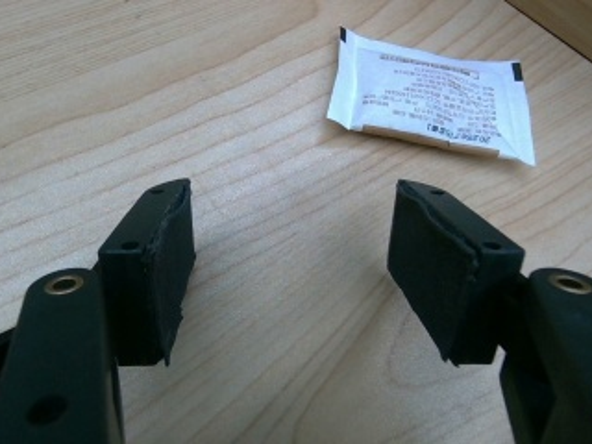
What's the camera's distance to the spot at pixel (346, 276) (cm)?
10.8
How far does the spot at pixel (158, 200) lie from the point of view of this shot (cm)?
8.2
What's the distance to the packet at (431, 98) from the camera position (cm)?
13.5
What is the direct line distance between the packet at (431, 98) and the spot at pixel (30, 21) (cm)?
14.2
